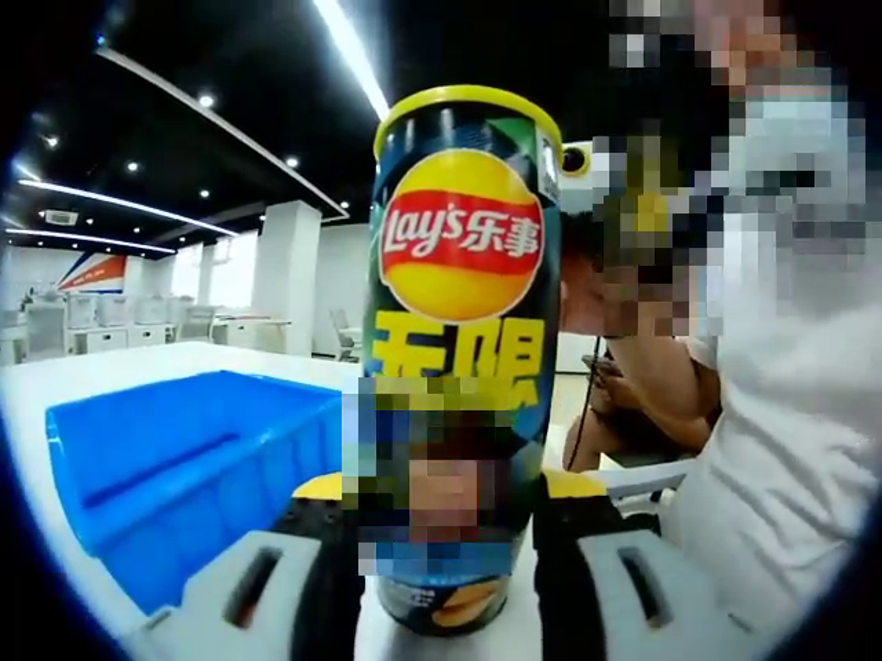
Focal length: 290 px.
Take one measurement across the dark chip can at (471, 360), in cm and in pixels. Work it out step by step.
Real size ≈ 5.0 cm
Edge pixels: (366, 354), (553, 366)
Apparent size = √((553 − 366)² + (366 − 354)²) = 187 px
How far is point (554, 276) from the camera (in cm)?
7.4
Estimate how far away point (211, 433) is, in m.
0.206
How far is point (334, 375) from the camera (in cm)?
58.9
